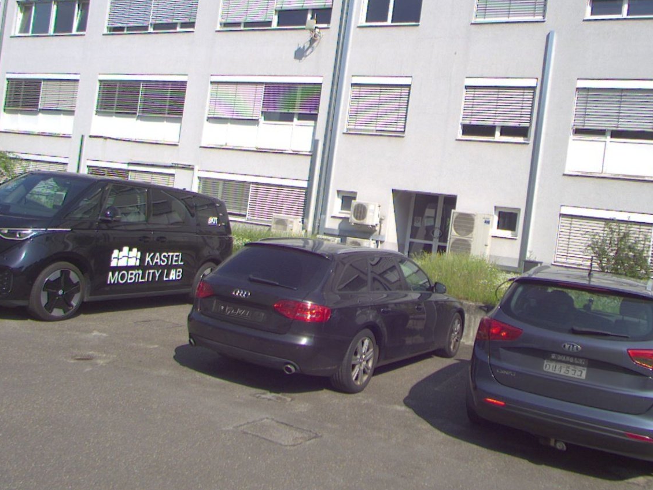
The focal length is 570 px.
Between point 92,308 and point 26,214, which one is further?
point 92,308

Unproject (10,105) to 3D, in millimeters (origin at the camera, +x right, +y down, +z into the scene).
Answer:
(-12864, -5511, 24395)

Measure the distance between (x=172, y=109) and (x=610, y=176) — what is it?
15.0 meters

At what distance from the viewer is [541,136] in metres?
14.1

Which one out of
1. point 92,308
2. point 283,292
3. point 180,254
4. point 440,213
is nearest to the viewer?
point 283,292

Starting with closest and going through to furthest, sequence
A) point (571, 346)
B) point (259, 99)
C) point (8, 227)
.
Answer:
point (571, 346)
point (8, 227)
point (259, 99)

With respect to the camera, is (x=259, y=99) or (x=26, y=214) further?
(x=259, y=99)

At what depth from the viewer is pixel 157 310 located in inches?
359

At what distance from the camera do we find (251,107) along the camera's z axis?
1848cm

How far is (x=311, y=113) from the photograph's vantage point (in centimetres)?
1735

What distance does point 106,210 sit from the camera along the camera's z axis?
7.94m

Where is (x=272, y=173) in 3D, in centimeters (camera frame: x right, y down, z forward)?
(-166, -212, 1789)

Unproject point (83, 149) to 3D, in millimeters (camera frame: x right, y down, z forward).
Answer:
(-8905, -3399, 21786)

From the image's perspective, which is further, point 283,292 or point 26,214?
point 26,214

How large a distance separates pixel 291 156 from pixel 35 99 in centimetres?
1460

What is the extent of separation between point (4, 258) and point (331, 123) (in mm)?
11221

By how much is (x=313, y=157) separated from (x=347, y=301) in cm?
1214

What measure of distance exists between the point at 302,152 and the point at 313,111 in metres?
3.13

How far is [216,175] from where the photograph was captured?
62.1 ft

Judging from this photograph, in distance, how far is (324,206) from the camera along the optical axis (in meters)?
16.9

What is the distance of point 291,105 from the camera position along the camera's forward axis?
1796 centimetres

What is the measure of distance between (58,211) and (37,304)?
1.15 meters

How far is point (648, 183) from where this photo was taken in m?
12.9
